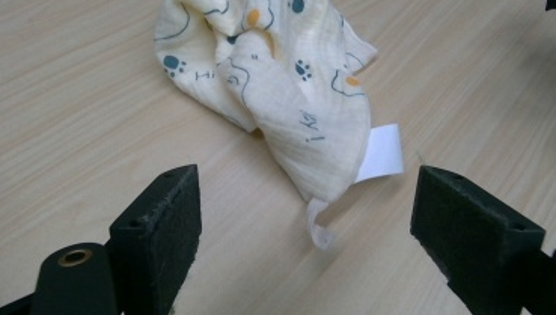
> Camera distance of the spot at (x=546, y=44)?
28.8 centimeters.
> Measure the straight-line distance from the spot at (x=351, y=95) to the spot at (x=327, y=18).
7.1 centimeters.
> Depth to the spot at (x=14, y=181), please.
18.5 centimeters.
> Depth of the spot at (x=122, y=187) from the viewer?
18.9 centimeters.
> The spot at (x=351, y=33) and the spot at (x=546, y=44): distance?
17.8 centimeters.
> How far into the scene is the spot at (x=351, y=95), counting from the camera?
20.9 centimeters.
> Depth order question: does the spot at (x=205, y=29) come after the spot at (x=351, y=33) going away from the camera?
Nope.
